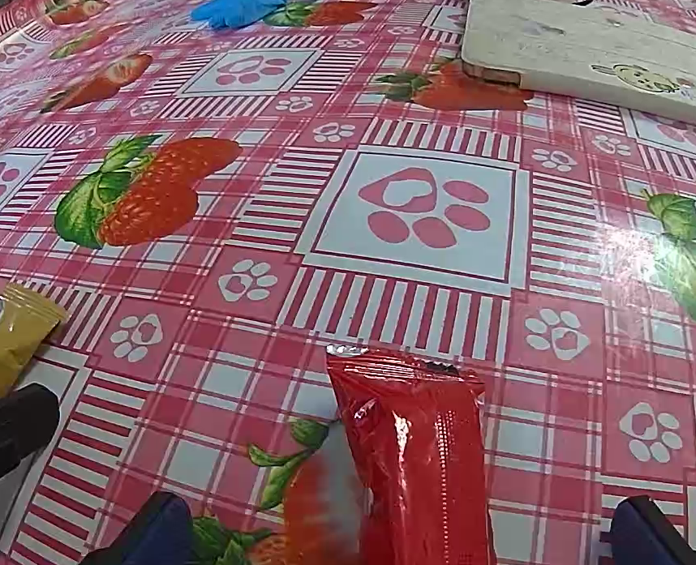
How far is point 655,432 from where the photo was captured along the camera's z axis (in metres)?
0.111

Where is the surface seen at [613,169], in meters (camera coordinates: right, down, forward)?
(0.113, -0.053, 0.191)

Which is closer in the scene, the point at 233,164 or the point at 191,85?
the point at 233,164

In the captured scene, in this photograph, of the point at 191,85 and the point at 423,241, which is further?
the point at 191,85

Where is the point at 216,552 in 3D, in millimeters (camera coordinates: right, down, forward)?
(-32, 62, 102)

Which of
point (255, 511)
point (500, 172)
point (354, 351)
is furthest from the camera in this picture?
point (500, 172)

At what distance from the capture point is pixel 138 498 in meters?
0.112

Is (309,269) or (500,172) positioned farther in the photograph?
(500,172)

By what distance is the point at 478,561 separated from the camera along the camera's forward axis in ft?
0.280

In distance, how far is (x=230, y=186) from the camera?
0.196 m

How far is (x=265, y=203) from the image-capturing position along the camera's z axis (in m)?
0.185

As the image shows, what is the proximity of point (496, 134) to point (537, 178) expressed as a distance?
36 millimetres

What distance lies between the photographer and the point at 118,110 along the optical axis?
272mm

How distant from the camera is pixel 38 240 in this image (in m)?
0.192

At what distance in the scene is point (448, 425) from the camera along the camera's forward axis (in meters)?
0.103

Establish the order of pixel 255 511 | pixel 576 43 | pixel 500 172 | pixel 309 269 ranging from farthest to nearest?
pixel 576 43
pixel 500 172
pixel 309 269
pixel 255 511

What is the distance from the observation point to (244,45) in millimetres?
318

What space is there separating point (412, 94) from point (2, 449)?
0.230m

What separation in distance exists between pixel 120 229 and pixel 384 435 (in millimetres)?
144

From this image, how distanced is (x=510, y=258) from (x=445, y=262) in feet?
0.071

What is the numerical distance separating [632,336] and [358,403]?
88 mm

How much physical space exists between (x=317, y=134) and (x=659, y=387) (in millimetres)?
170

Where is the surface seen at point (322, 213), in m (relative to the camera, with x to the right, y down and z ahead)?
(-0.009, -0.025, 0.178)
